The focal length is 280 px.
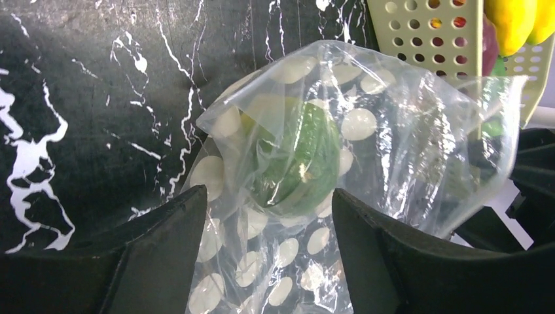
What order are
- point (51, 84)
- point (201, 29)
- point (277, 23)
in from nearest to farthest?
point (51, 84), point (201, 29), point (277, 23)

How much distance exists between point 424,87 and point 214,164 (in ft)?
0.480

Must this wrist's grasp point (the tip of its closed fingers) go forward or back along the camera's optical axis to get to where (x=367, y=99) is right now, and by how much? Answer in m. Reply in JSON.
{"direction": "forward", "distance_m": 0.023}

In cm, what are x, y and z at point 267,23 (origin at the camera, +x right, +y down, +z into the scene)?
(-0.3, -8.5, 17.6)

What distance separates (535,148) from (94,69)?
0.306m

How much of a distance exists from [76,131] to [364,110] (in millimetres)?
155

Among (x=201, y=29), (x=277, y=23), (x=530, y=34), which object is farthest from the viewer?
(x=530, y=34)

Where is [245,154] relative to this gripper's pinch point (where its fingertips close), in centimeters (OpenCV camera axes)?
(-1.3, -2.1, 1.2)

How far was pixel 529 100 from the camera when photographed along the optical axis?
1.236 ft

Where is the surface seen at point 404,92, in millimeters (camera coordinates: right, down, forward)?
(86, -44, 182)

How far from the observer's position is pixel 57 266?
0.150 ft

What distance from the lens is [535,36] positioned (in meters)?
0.263

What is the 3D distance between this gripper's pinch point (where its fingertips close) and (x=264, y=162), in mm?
18

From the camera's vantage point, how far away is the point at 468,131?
203 mm

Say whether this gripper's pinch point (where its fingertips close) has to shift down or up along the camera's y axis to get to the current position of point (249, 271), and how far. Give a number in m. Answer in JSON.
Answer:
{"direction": "down", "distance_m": 0.073}

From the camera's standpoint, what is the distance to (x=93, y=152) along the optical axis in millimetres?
135

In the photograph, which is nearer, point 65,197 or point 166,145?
point 65,197

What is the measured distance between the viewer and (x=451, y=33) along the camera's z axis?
19.4 centimetres

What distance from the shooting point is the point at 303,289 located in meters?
0.289

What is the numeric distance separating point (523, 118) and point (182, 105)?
0.433 metres

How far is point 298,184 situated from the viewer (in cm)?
16.1

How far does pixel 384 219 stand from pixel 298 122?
0.074 metres

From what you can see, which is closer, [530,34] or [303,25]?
[303,25]

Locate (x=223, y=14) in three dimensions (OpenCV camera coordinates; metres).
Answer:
(-0.027, -0.081, 0.156)

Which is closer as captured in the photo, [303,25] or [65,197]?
[65,197]

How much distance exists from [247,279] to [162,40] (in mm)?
184

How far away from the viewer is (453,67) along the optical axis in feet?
0.696
